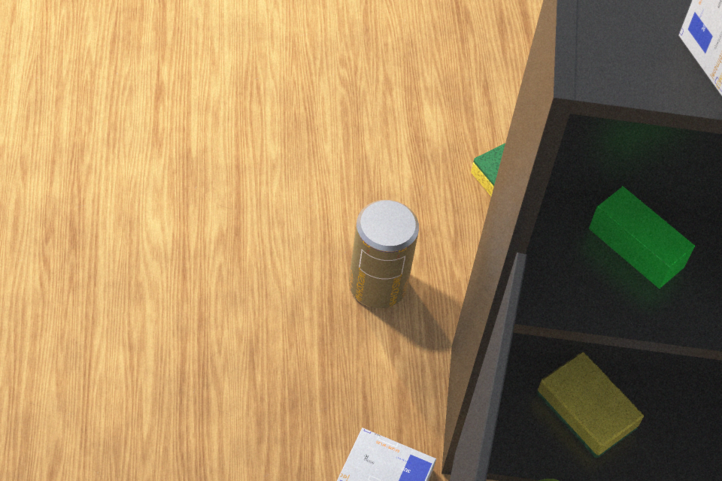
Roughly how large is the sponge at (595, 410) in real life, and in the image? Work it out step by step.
True size ≈ 9.9 cm
Edge pixels: (557, 368), (622, 439)
Size in pixels = √((622 - 557)² + (439 - 368)²) = 96 px
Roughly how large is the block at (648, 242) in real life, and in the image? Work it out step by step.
True size ≈ 8.9 cm
Edge pixels: (602, 203), (680, 270)
Size in pixels = √((680 - 602)² + (270 - 203)²) = 103 px
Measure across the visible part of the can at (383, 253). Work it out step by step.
True size ≈ 6.4 cm
Edge pixels: (353, 249), (412, 258)
Size in pixels = √((412 - 353)² + (258 - 249)²) = 60 px
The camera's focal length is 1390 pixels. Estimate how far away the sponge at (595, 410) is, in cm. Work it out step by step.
Distance from the camera = focal length × true size / size in pixels = 1390 × 9.9 / 96 = 143.3 cm
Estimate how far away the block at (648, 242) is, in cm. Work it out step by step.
Distance from the camera = focal length × true size / size in pixels = 1390 × 8.9 / 103 = 120.1 cm
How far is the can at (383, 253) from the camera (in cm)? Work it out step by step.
Distance from the camera = focal length × true size / size in pixels = 1390 × 6.4 / 60 = 148.3 cm
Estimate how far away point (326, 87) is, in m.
1.71
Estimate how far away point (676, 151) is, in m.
1.21
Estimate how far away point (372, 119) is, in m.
1.69
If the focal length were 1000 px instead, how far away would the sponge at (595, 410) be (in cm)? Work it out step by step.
Distance from the camera = focal length × true size / size in pixels = 1000 × 9.9 / 96 = 103.1 cm
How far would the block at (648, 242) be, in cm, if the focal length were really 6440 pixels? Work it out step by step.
Distance from the camera = focal length × true size / size in pixels = 6440 × 8.9 / 103 = 556.5 cm
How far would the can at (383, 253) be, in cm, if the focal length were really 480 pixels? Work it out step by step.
Distance from the camera = focal length × true size / size in pixels = 480 × 6.4 / 60 = 51.2 cm
